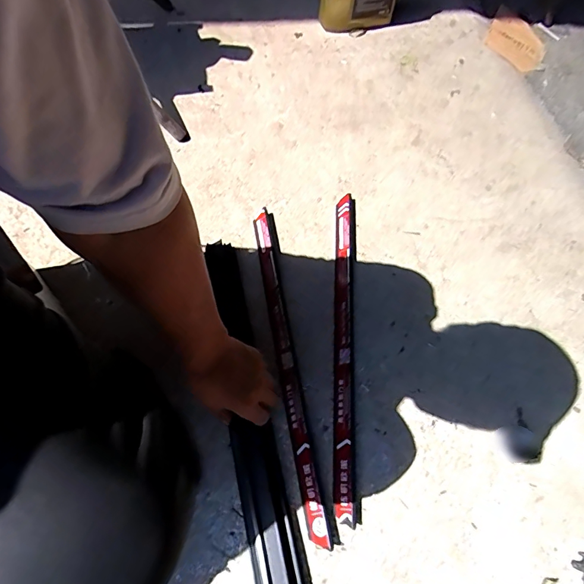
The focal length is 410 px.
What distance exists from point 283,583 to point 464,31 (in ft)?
4.438

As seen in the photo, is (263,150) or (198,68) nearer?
(263,150)

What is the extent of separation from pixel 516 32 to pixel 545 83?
22.9cm

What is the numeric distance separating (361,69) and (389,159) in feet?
1.018

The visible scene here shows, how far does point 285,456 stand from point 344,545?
0.137 metres

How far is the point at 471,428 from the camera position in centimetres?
63.1

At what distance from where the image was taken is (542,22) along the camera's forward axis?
4.245ft

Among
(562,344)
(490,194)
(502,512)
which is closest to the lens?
(502,512)

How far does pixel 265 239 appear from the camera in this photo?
0.756 meters

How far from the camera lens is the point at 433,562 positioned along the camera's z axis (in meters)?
0.545

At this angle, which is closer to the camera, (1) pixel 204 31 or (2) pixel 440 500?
(2) pixel 440 500

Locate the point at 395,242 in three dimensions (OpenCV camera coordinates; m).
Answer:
(0.198, -0.094, 0.784)

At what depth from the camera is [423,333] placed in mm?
703

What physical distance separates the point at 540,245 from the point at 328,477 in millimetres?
606

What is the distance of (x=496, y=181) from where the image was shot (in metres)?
0.893

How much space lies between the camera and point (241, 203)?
2.654 ft

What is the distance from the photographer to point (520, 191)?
2.881 ft

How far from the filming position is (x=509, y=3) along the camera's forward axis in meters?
1.341

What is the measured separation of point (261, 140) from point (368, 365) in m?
0.540

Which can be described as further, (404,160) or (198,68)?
(198,68)

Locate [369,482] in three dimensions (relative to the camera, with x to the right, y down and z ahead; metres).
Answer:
(0.111, 0.272, 0.583)

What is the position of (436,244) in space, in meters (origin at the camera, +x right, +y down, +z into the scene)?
(0.279, -0.092, 0.790)

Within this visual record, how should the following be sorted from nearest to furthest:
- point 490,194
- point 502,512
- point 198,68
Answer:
point 502,512, point 490,194, point 198,68
